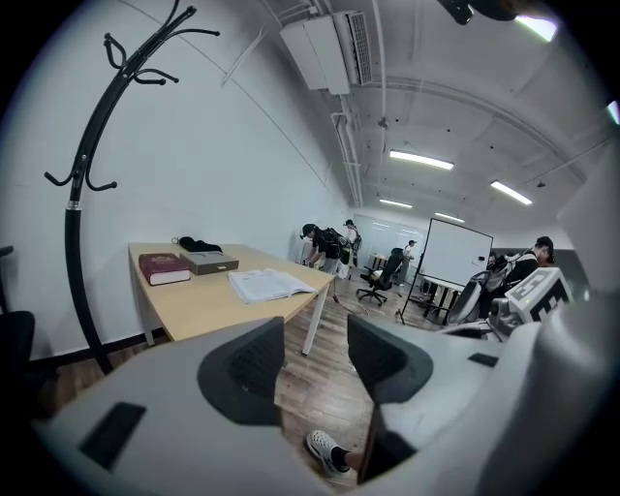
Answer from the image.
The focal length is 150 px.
<question>For the spot at pixel (361, 252) and the open book located at (267, 284), how much farther from the camera is the first? Answer in a sentence.</question>
<answer>The distance from the camera to the spot at pixel (361, 252) minus the distance to the open book located at (267, 284) comes out to 15.8 ft.</answer>
<question>For the spot at pixel (341, 205) and the spot at pixel (361, 284), how much farther from the camera is the first? Answer in a sentence.</question>
<answer>The distance from the camera to the spot at pixel (341, 205) minus the distance to the spot at pixel (361, 284) comes out to 3.9 ft.</answer>
<question>For the spot at pixel (303, 240) and the spot at pixel (177, 243), how much farther from the camera is the first? Answer in a sentence.</question>
<answer>The distance from the camera to the spot at pixel (303, 240) minus the distance to the spot at pixel (177, 243) comes out to 6.7 ft.</answer>
<question>From where this photo was taken, how far away is the spot at pixel (284, 302)? Answer in a sentence.</question>
<answer>The spot at pixel (284, 302) appears at a camera distance of 1.7 ft.</answer>
<question>How far away from the viewer does the spot at pixel (442, 183) sit? Answer in a sentence.</question>
<answer>The image puts the spot at pixel (442, 183) at a depth of 12.0 ft.</answer>
<question>Compute the norm of the vector from the open book located at (267, 284) to the spot at pixel (303, 240). Answer in a sentence.</question>
<answer>The open book located at (267, 284) and the spot at pixel (303, 240) are 7.5 ft apart.</answer>
